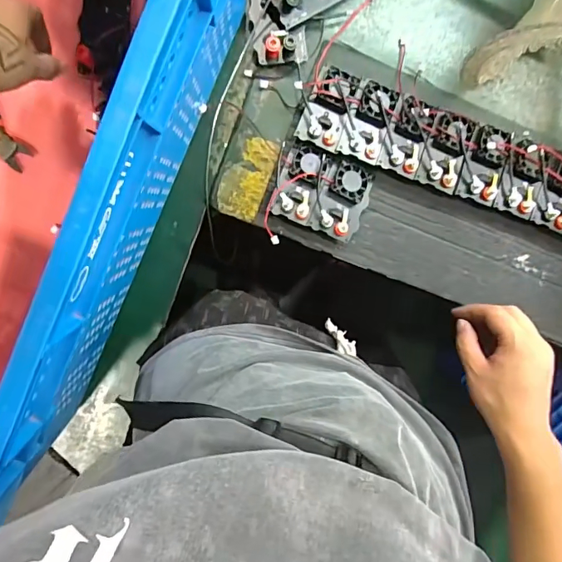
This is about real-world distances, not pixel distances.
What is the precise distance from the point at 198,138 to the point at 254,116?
0.071 m

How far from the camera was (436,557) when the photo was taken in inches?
12.66

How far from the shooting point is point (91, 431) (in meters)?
0.588

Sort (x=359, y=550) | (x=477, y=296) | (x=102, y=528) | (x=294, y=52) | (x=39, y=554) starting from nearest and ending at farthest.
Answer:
(x=39, y=554) < (x=102, y=528) < (x=359, y=550) < (x=294, y=52) < (x=477, y=296)

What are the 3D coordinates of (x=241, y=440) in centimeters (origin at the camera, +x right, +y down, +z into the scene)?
(-2.7, 10.9, 32.1)

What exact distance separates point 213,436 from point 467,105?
1.577 ft

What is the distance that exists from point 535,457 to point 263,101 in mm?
450

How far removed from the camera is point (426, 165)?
539 mm

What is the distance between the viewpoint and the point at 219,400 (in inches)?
15.15

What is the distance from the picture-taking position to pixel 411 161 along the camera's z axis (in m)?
0.532

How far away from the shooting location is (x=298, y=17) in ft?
1.634

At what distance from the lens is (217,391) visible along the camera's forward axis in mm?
390

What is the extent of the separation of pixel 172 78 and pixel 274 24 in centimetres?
23.6

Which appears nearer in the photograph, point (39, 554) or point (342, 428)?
point (39, 554)

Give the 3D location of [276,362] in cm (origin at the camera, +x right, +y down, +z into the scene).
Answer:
(-0.4, 7.5, 42.7)

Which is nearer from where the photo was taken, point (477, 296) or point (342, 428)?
point (342, 428)

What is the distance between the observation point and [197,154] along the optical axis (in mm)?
528

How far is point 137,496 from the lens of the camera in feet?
0.711

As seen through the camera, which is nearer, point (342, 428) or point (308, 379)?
point (342, 428)

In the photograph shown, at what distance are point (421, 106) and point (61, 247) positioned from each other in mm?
433

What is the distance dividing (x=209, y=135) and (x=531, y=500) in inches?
18.44

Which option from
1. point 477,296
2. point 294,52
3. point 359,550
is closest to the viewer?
point 359,550

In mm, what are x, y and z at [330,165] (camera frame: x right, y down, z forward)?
(56, -132, 536)
